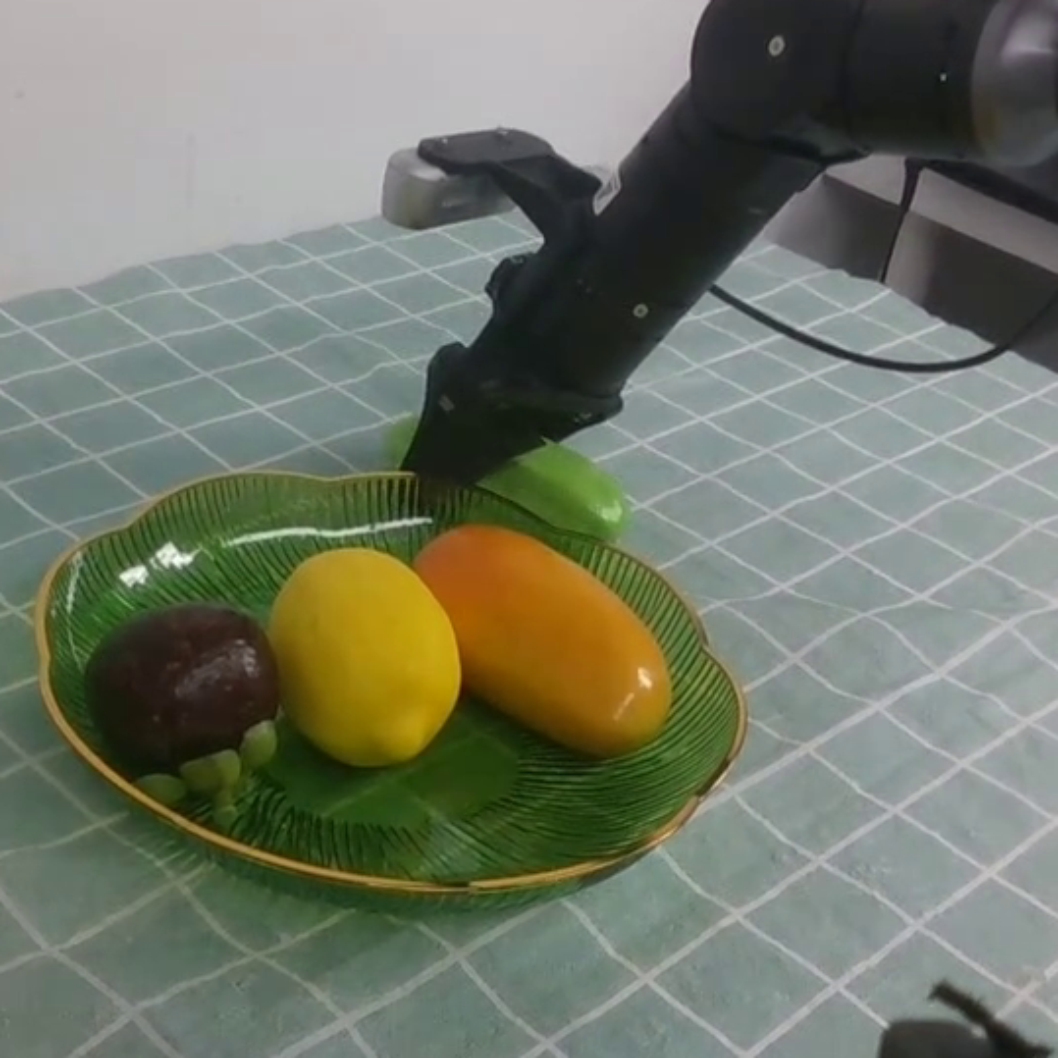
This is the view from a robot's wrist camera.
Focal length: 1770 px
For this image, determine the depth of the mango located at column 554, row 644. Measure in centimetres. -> 60.3
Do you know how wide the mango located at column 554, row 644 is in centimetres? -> 5.8
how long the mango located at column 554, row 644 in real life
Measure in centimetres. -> 10.4
